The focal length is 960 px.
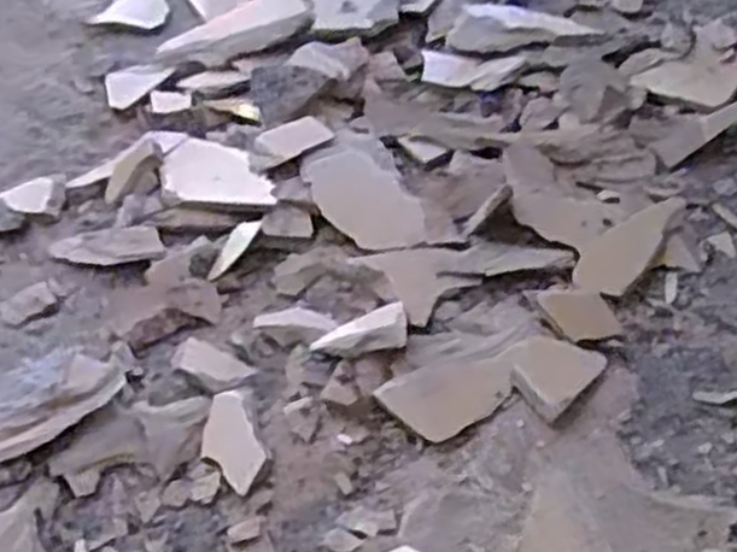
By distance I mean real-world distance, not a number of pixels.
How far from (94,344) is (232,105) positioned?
0.309 metres

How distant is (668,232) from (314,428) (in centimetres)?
31.9

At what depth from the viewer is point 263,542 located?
0.622 metres

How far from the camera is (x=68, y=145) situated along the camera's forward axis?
1.010 metres

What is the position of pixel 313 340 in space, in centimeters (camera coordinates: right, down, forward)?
(-4.3, 5.0, 74.5)

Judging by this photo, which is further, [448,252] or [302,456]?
[448,252]

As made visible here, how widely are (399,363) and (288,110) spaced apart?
0.350 m

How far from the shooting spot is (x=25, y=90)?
3.594ft

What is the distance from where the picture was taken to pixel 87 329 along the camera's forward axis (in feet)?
2.612

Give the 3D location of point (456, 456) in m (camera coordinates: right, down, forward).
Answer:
(0.059, 0.121, 0.643)

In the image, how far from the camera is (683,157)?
2.678ft

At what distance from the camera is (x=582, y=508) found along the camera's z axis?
1.939ft

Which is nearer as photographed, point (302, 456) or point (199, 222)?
point (302, 456)

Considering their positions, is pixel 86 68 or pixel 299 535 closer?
pixel 299 535

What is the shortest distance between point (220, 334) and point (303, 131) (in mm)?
241

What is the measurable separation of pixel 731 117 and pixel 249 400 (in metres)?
0.489

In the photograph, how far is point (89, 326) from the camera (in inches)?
31.45

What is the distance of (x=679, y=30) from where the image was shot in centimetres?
95.2

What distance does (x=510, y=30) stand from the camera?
3.213ft

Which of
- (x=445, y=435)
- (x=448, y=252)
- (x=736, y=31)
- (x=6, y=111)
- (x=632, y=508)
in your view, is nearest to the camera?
(x=632, y=508)

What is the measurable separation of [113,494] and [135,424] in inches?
2.19

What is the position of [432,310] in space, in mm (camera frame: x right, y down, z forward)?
(49, 27, 740)

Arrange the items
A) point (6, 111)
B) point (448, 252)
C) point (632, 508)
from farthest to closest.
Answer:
point (6, 111)
point (448, 252)
point (632, 508)
